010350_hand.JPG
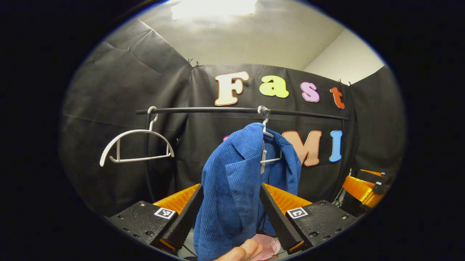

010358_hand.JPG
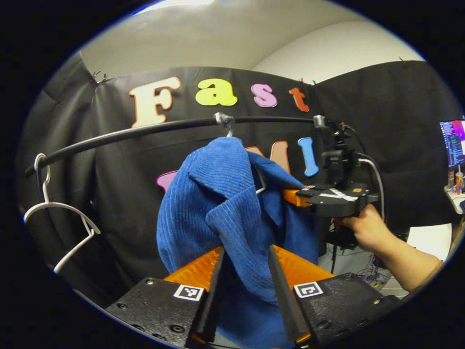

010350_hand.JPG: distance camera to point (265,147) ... 14 in
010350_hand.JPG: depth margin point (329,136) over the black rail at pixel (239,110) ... 14 in
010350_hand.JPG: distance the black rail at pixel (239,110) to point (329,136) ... 32 in
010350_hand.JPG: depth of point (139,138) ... 16 in
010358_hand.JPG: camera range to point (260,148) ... 31 in
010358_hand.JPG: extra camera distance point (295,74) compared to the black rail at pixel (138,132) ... 44 in
